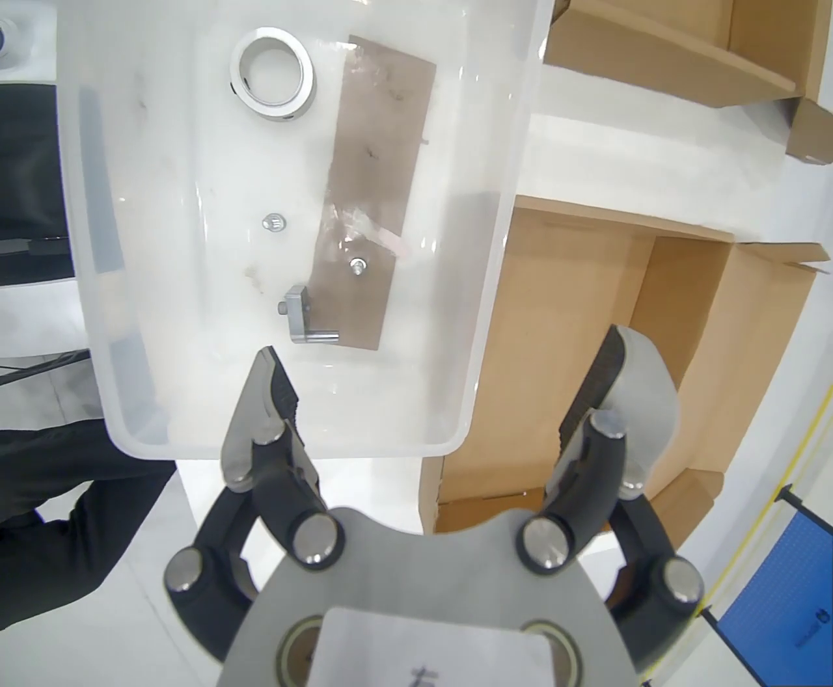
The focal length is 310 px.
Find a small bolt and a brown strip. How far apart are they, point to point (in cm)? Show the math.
Small bolt: pixel (358, 263), depth ≈ 24.0 cm
Brown strip: pixel (377, 163), depth ≈ 21.8 cm
Gap across the image ≈ 6.9 cm
Depth gap = 24.0 - 21.8 = 2.2 cm
Total distance = sqrt(gap across the image^2 + depth gap^2) = sqrt(6.9^2 + 2.2^2) = 7.2 cm
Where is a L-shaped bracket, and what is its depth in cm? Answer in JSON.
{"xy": [301, 317], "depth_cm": 23.6}
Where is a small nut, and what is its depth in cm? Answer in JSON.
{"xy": [274, 223], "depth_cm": 21.6}
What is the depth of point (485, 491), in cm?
35.7
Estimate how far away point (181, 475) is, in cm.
27.0
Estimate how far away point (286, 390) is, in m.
0.108
